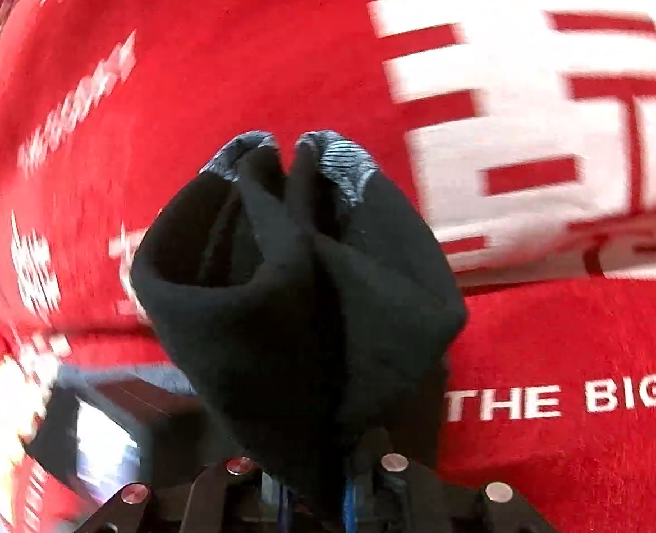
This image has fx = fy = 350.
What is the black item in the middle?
It is a bunched-up piece of black fabric with patterned grey edges.
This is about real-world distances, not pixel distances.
Q: distance between pixel (458, 376) and pixel (138, 68)?
15.5 inches
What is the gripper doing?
Holding up a piece of cloth
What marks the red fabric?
White lettering
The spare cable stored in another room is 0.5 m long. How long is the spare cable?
The spare cable is 0.5 m long.
